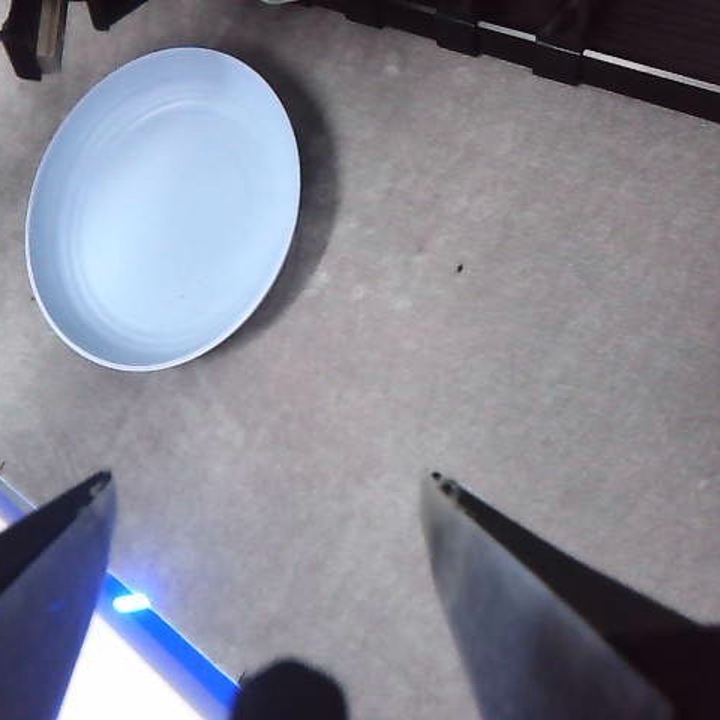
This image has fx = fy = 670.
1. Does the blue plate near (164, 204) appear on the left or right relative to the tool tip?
left
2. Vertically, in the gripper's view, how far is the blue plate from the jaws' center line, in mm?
7mm up
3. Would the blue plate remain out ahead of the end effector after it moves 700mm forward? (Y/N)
N
